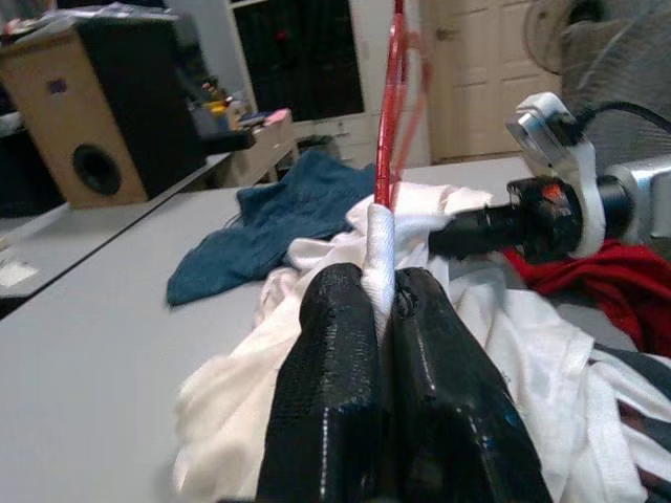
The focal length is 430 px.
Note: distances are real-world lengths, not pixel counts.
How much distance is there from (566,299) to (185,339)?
38.5cm

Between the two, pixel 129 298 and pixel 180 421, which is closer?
pixel 180 421

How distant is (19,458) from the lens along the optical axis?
1.140 ft

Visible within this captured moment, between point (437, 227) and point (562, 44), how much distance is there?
893 millimetres

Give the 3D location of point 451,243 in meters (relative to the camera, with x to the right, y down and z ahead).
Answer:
(0.086, -0.006, 0.318)

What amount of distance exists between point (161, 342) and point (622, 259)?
46.2 cm

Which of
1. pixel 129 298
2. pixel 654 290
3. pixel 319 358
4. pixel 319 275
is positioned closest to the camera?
pixel 319 358

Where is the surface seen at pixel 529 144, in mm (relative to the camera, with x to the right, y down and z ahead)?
(131, -74, 287)

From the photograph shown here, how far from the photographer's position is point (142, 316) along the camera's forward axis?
0.50 m

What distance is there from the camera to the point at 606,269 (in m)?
0.38

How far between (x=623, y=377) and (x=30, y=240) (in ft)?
3.17

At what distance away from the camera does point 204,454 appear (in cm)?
23.3

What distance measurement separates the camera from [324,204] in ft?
1.92

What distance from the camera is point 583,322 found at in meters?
0.37

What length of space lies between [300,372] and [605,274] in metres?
0.40

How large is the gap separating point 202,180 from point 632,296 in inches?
39.71

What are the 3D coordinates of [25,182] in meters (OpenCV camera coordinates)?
(-0.686, -0.153, 0.925)

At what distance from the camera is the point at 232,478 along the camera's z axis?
8.80 inches

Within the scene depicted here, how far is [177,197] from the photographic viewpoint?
35.33 inches

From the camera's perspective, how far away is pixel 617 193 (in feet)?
0.92

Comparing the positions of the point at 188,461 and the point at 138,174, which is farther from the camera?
the point at 138,174

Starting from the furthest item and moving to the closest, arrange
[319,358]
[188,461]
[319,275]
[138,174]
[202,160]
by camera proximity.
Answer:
[202,160]
[138,174]
[188,461]
[319,275]
[319,358]
